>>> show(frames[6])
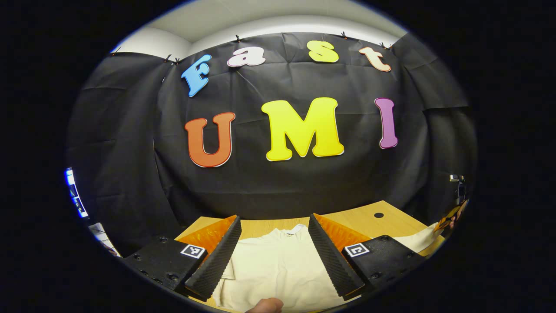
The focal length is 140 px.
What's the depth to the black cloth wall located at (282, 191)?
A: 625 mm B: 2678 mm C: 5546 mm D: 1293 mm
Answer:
A
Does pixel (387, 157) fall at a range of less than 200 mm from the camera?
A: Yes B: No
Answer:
B
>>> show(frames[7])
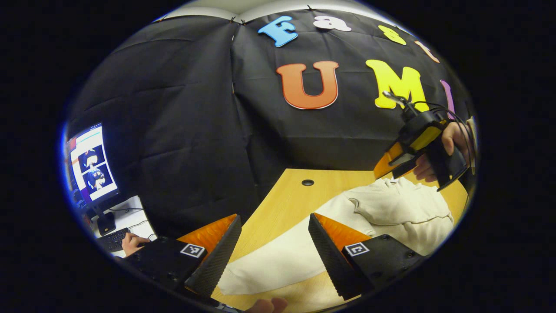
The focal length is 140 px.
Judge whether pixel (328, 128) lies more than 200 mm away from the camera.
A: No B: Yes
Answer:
B
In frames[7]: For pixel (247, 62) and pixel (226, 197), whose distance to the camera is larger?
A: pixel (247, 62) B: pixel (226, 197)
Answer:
B
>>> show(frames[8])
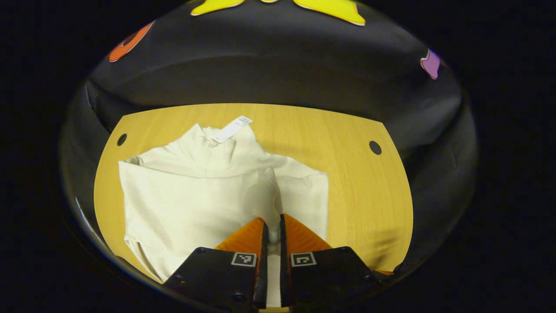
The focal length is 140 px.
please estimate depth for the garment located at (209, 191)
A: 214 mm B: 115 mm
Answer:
A
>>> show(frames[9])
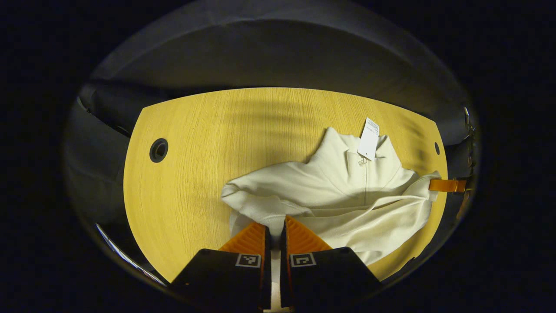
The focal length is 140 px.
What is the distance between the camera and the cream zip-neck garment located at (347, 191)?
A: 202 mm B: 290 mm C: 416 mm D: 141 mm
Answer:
A
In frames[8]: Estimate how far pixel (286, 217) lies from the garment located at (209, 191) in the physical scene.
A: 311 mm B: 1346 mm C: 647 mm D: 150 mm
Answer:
D
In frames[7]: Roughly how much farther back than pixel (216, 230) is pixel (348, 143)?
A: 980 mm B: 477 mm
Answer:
B
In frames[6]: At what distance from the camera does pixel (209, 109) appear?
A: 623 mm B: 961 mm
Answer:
A
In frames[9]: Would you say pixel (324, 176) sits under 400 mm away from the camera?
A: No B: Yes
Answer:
B
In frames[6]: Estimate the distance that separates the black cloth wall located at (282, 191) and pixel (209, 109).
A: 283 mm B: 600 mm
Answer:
B
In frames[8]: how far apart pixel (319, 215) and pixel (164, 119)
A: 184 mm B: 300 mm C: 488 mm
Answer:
C
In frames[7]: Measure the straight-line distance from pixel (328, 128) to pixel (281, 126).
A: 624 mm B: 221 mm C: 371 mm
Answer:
B
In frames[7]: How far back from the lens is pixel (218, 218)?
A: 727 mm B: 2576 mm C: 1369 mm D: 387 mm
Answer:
A
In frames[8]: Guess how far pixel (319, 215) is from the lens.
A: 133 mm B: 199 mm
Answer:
B
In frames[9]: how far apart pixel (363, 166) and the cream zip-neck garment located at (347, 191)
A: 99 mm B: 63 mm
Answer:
B
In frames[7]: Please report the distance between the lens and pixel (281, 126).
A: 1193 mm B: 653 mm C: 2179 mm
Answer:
B
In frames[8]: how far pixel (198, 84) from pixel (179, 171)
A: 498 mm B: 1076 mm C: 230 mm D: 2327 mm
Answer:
C
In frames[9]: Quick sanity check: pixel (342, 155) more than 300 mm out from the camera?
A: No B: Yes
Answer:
A
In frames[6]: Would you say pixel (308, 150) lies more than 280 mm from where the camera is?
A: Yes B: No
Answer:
A
